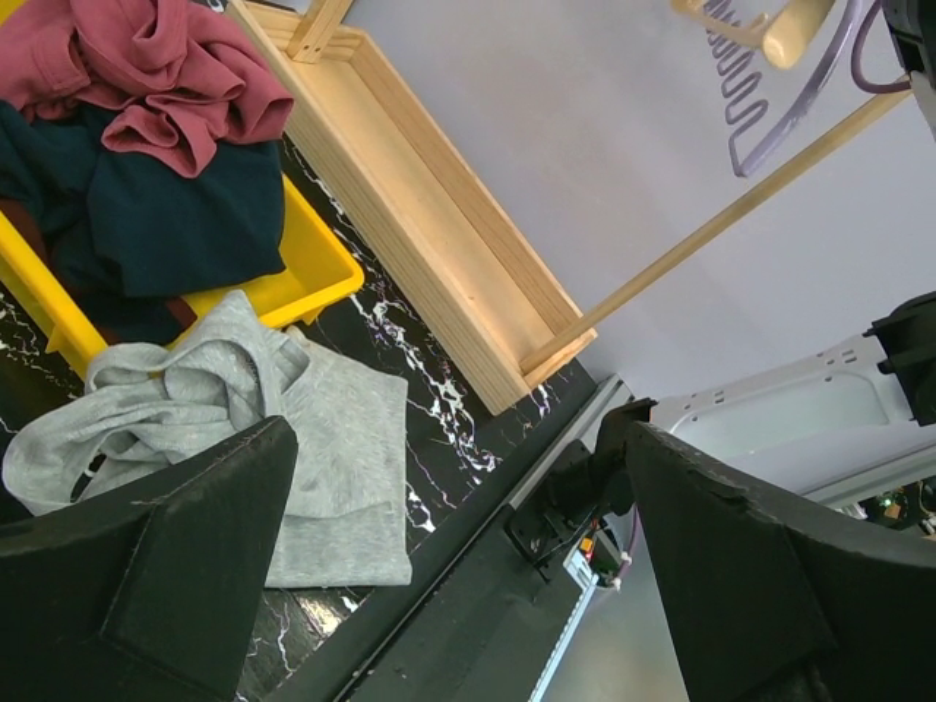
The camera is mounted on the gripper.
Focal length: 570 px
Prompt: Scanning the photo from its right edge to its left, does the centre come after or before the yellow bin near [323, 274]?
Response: before

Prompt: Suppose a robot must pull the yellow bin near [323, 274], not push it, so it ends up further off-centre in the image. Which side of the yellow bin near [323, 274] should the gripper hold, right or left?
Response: left

